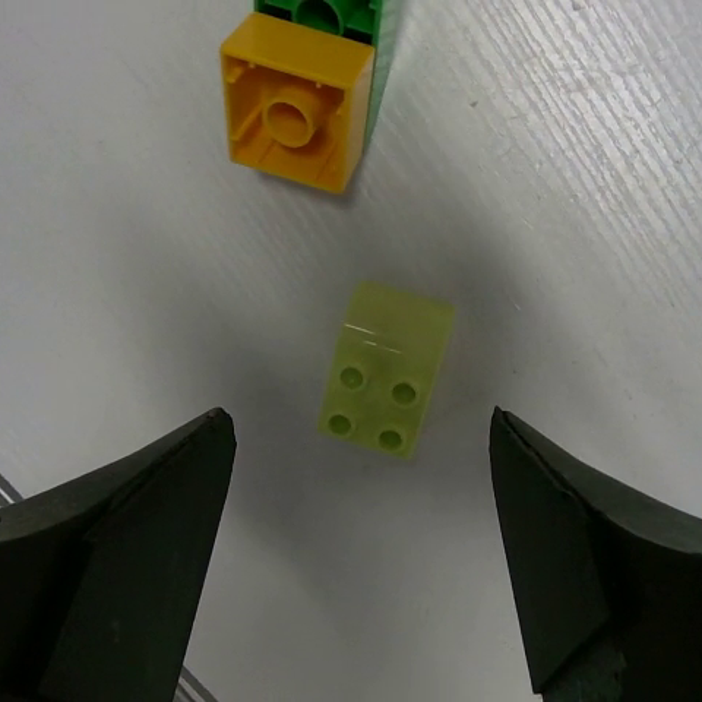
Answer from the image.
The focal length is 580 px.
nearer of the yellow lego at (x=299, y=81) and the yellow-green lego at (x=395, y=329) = yellow lego
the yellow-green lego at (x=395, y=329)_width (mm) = 31
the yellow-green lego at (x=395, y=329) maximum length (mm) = 50
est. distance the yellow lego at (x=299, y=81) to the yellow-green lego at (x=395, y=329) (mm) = 71
